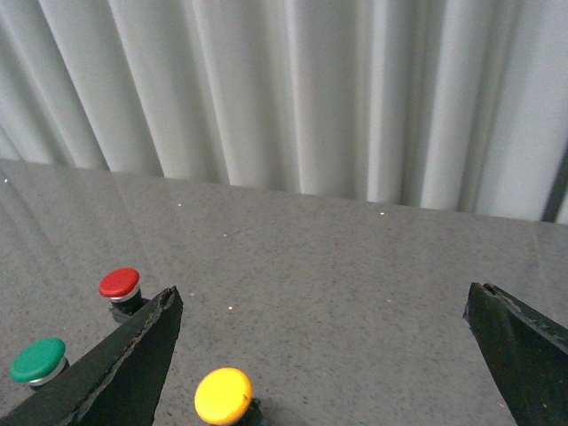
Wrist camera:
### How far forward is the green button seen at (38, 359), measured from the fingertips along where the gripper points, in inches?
4.2 in.

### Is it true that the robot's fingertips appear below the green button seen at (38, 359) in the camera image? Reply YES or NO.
NO.

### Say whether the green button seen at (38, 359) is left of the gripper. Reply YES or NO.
YES.

